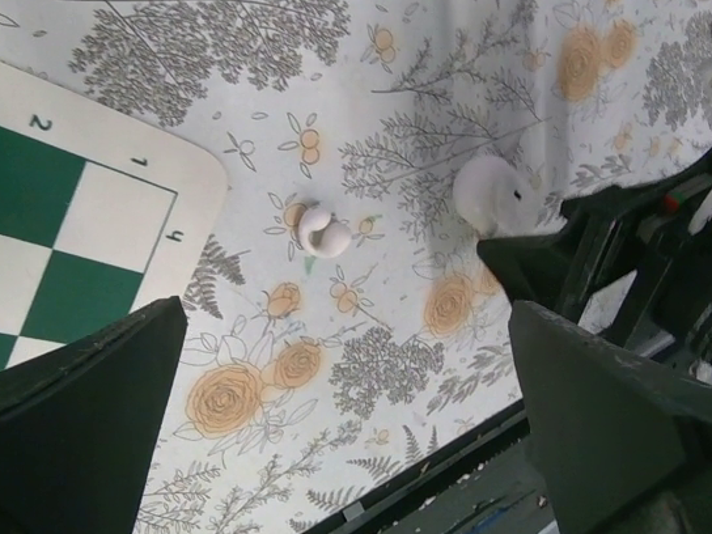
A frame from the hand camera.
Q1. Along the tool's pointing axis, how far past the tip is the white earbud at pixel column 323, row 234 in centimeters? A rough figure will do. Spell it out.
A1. ten centimetres

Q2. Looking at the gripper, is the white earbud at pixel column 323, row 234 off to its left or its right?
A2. left

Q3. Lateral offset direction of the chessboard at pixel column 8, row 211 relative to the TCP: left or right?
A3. left

